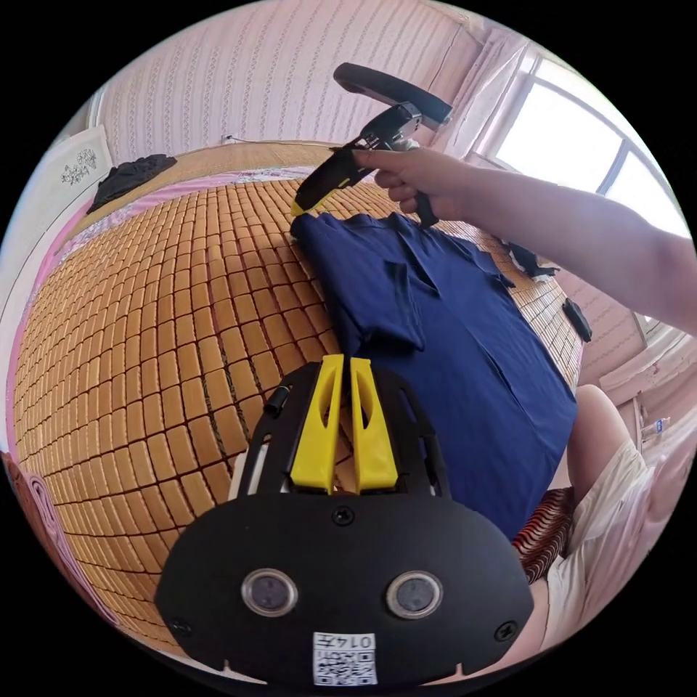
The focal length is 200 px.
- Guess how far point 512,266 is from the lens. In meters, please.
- ~0.593 meters
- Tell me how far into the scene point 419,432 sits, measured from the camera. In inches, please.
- ~3.0 inches
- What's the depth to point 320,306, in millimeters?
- ~254 millimeters
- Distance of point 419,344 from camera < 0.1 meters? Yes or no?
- No
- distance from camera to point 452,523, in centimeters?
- ~4.1 centimeters
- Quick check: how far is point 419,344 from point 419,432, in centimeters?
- ~19.0 centimeters
